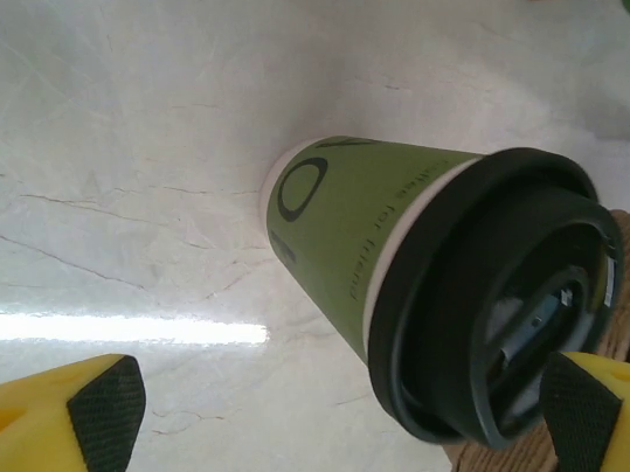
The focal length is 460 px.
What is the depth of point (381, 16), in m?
0.21
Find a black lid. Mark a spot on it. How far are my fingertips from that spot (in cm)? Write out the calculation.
Where the fingertips would meet: pixel (342, 377), depth ≈ 9.3 cm
Black lid: pixel (514, 245), depth ≈ 10.2 cm
Forward = object depth − fingertip depth = 10.2 − 9.3 = 0.9 cm
Right of the fingertips ≈ 3.8 cm
Down from the fingertips ≈ -2.6 cm
Distance = √(forward² + right² + down²) = √(0.9² + 3.8² + (-2.6)²) = 4.7 cm
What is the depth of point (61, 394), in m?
0.07
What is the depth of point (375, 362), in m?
0.11
